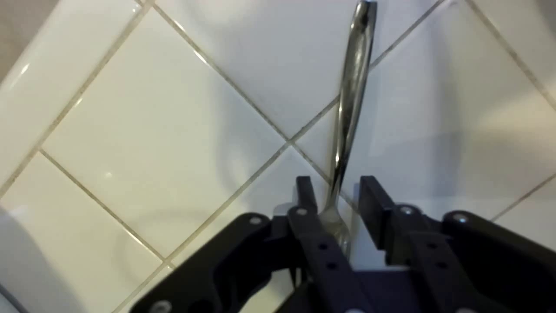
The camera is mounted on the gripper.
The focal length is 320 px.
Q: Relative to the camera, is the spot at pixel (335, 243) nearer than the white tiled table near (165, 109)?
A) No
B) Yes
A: B)
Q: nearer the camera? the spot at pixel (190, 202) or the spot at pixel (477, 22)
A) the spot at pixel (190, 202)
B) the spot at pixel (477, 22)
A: B)
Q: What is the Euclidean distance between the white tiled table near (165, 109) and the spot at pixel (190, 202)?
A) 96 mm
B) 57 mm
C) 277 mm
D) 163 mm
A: B)
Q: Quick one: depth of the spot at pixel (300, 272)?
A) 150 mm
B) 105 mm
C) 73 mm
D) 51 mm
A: B)
